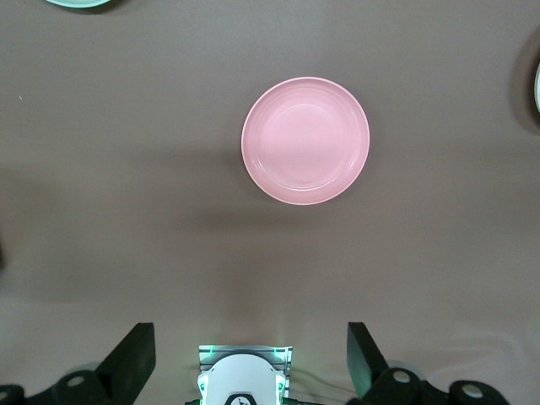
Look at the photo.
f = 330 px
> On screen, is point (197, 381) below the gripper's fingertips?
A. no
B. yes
B
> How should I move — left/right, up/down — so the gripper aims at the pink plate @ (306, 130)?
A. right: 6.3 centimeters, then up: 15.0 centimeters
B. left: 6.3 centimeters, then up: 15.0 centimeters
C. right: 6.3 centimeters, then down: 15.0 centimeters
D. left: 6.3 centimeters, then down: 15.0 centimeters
A
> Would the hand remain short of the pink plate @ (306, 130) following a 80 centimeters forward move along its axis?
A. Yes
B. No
B
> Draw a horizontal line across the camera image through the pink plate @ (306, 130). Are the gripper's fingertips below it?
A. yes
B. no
A
